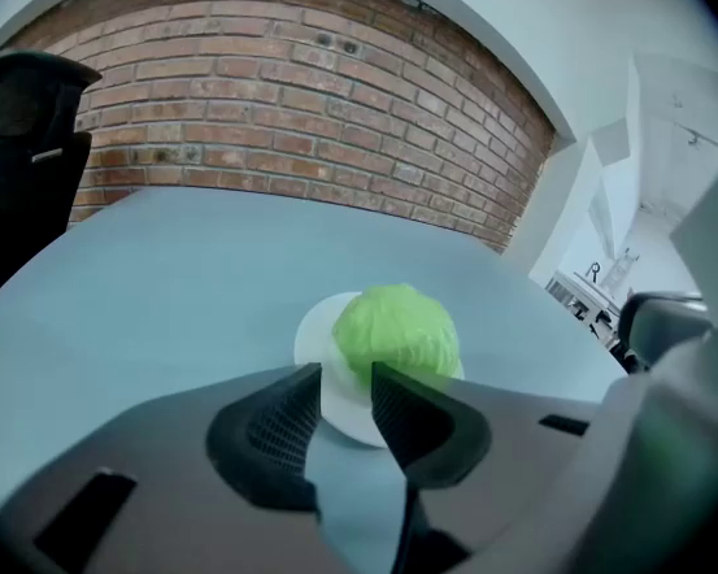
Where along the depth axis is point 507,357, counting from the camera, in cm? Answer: 21.4 cm
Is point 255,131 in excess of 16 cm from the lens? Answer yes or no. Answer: yes
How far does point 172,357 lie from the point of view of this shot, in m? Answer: 0.106 m
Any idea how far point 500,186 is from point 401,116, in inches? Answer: 21.5 in
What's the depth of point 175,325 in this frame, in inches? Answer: 5.0 in
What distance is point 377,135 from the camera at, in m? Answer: 0.454 m
